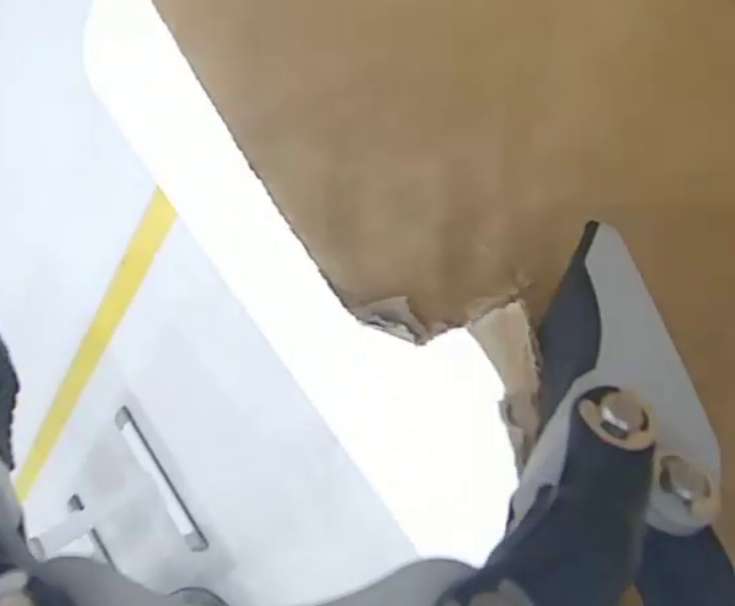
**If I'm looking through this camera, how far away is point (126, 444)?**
~2.02 meters

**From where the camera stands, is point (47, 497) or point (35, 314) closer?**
point (35, 314)

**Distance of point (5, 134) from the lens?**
~1.95 meters

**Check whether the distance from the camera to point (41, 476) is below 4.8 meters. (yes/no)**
yes

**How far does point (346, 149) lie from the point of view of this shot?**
~0.15 meters

